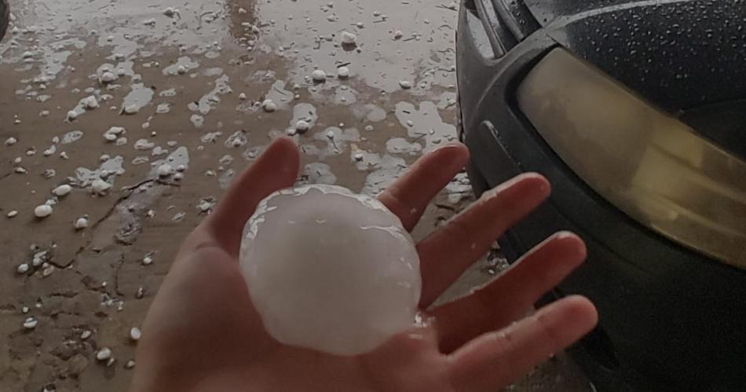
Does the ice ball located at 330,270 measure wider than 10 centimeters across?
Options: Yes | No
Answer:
No
